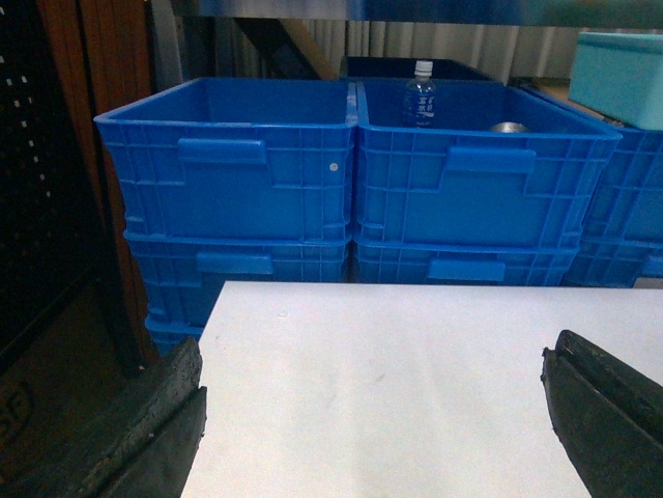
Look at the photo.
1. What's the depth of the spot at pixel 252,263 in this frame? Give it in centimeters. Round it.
roughly 57 cm
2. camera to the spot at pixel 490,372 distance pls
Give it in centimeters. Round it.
roughly 45 cm
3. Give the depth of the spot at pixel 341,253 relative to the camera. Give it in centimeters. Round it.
roughly 58 cm
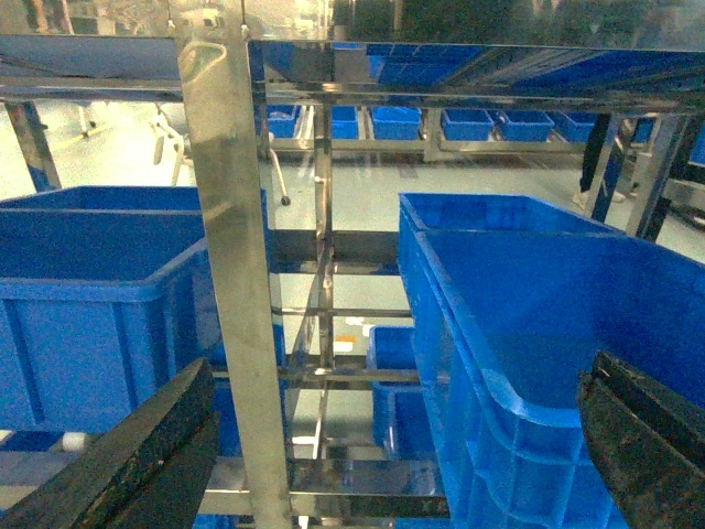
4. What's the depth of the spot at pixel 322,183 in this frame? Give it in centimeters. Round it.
roughly 103 cm
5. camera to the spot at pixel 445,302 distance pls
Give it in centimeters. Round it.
roughly 42 cm
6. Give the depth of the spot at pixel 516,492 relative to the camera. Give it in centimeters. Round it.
roughly 27 cm
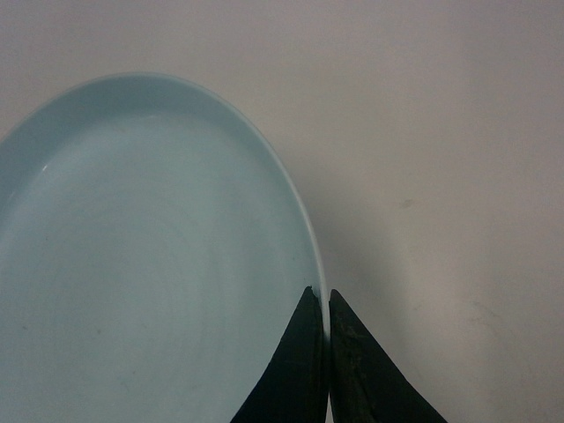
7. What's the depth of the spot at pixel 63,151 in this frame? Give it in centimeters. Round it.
roughly 16 cm
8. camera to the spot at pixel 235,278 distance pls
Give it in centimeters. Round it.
roughly 12 cm
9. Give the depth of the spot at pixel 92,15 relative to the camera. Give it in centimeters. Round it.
roughly 26 cm
